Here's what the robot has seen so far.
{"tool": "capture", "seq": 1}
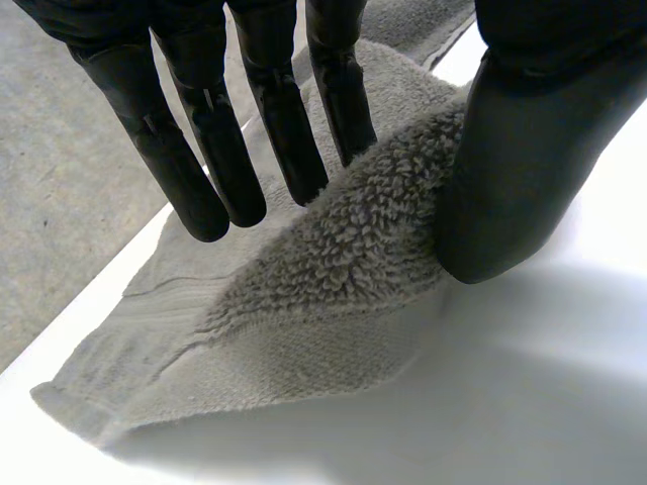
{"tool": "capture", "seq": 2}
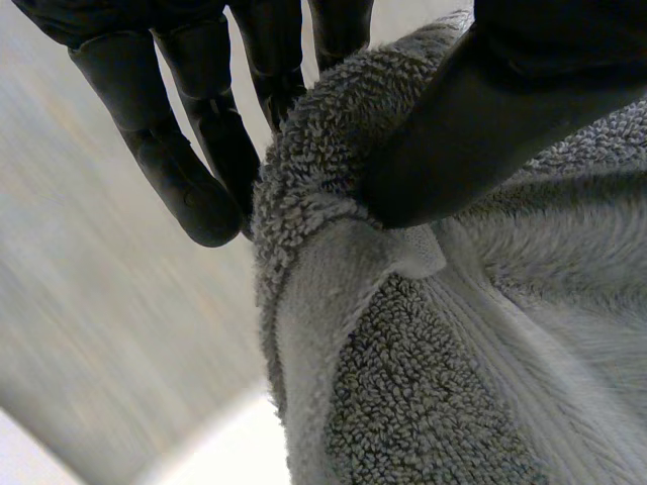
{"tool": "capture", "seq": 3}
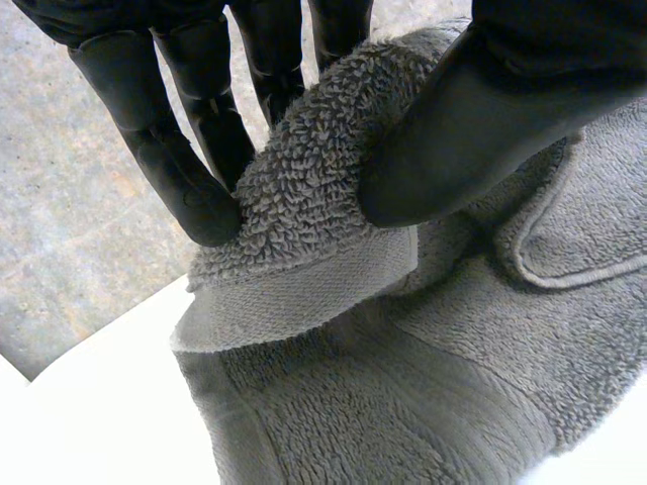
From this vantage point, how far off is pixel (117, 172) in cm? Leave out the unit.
53.1
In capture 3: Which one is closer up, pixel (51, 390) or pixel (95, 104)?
pixel (51, 390)
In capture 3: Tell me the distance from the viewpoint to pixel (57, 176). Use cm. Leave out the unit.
50.8
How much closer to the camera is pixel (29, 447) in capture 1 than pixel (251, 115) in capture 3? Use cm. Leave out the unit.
31.2
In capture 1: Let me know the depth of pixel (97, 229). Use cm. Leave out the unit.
59.1
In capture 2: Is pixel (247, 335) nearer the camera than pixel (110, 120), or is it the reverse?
pixel (110, 120)
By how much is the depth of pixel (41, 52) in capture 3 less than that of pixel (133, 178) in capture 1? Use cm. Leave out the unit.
13.8
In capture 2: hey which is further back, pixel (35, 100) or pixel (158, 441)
pixel (158, 441)
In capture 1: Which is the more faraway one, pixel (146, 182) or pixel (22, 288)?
pixel (146, 182)
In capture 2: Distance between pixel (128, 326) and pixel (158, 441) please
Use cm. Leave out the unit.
16.4
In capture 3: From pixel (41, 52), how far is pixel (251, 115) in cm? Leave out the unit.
26.1
